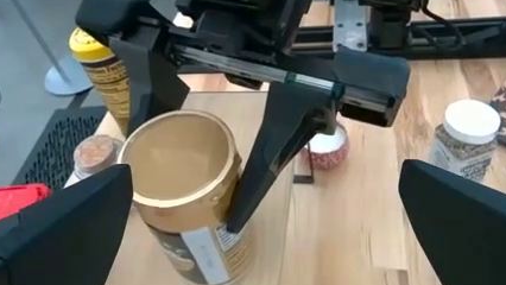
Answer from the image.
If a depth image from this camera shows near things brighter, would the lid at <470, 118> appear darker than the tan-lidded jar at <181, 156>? Yes.
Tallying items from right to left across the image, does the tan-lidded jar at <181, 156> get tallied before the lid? No.
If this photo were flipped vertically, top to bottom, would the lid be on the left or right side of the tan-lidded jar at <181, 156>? Right.
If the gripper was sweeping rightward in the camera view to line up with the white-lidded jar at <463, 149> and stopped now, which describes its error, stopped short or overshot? Stopped short.
